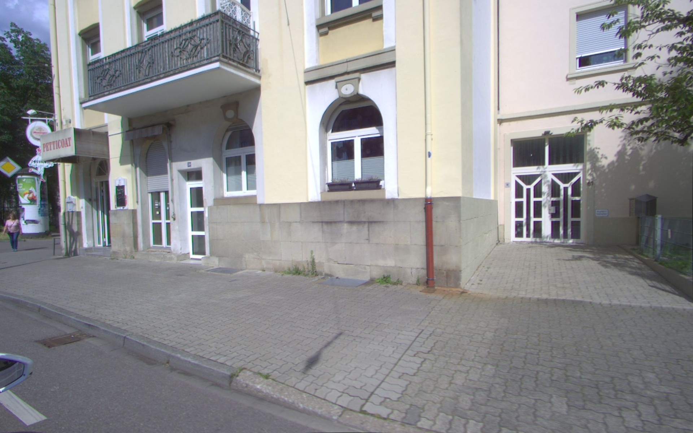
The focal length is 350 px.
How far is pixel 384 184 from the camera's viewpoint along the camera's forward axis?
7.25 metres

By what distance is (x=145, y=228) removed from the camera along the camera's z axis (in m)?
10.9

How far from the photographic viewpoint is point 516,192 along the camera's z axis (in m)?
11.3

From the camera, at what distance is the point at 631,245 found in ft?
31.8

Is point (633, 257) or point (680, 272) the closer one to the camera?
point (680, 272)

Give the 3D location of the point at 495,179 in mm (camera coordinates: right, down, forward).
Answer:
(4317, -1208, 10335)

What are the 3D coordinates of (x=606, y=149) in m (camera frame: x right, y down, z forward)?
(7.31, -2.00, 9.98)

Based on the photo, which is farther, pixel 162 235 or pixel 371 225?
pixel 162 235

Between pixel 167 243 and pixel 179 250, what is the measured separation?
102 centimetres

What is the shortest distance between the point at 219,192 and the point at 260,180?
5.35 feet

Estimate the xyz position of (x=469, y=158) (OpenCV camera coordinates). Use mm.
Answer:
(2311, -1169, 6661)

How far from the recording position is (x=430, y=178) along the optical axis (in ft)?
20.4

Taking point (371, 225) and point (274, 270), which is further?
point (274, 270)

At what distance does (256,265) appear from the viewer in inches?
330

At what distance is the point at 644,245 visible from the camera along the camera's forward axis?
7.92 meters

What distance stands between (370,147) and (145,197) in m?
7.07

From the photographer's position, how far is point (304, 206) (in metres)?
7.61

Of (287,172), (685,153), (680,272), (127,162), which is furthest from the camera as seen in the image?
(127,162)

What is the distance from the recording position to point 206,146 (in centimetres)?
925

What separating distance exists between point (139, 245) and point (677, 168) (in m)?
15.2

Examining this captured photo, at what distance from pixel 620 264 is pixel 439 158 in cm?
453

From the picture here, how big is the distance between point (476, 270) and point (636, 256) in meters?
3.98

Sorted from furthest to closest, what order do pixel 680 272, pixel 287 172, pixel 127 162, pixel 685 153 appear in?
pixel 127 162 > pixel 685 153 > pixel 287 172 > pixel 680 272
